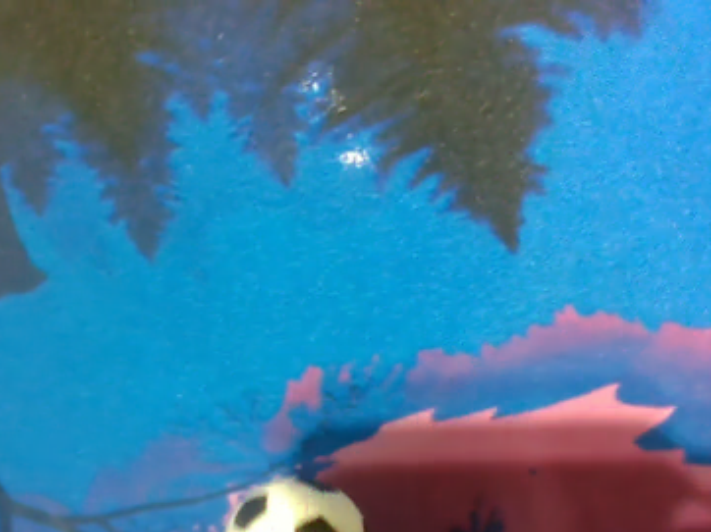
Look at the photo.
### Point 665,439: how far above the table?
about 0.0 inches

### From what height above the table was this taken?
about 8.9 inches

